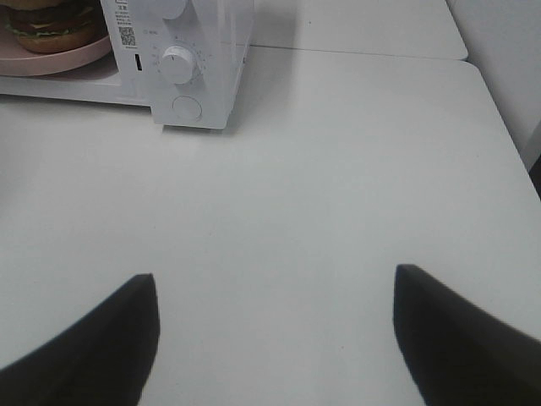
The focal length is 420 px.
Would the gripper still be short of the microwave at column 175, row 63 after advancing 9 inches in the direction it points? Yes
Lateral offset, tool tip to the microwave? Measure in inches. 3.7 inches to the left
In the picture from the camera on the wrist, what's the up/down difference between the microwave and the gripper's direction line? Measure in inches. 1.4 inches up
